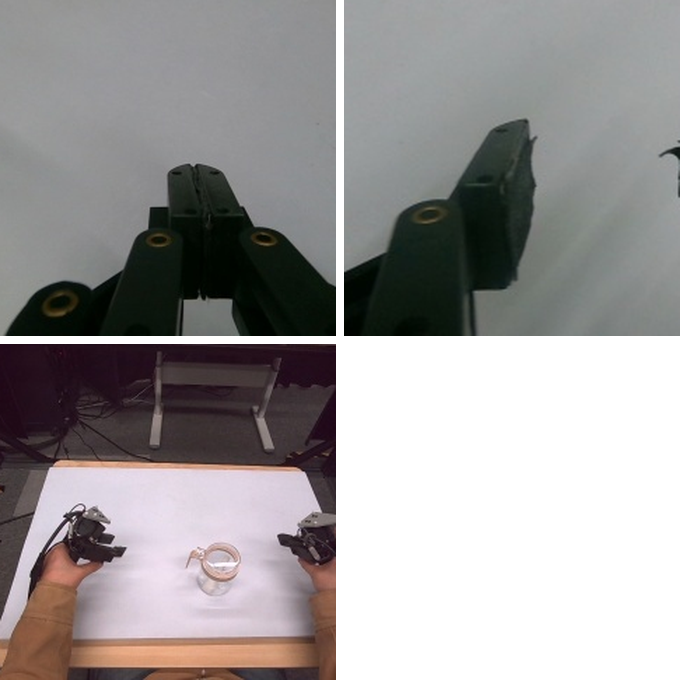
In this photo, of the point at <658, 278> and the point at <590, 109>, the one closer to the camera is the point at <658, 278>.
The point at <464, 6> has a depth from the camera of 8.0 inches.
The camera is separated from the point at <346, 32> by 7.8 inches.
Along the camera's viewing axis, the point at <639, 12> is 7.8 inches out.
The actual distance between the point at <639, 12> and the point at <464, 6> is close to 3.8 inches.
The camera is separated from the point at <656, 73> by 7.3 inches.
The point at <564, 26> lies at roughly 7.7 inches from the camera.
